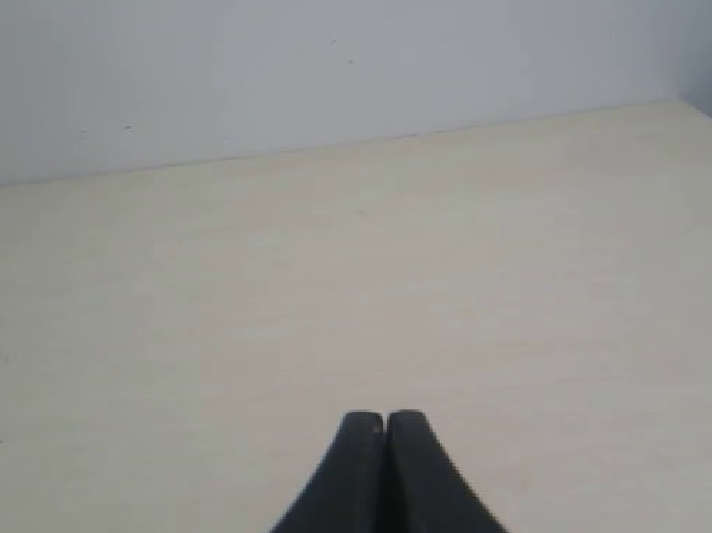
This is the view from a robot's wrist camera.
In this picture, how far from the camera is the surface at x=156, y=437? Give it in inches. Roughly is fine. The surface at x=156, y=437 sits about 15 inches away.
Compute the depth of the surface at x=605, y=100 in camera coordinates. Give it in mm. Estimated at 697 millimetres.
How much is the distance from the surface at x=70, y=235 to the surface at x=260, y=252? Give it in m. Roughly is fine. roughly 0.17 metres
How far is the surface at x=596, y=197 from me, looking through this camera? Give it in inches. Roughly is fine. Estimated at 22 inches.
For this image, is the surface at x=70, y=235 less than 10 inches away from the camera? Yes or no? No
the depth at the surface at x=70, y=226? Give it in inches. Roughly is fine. Its depth is about 23 inches.
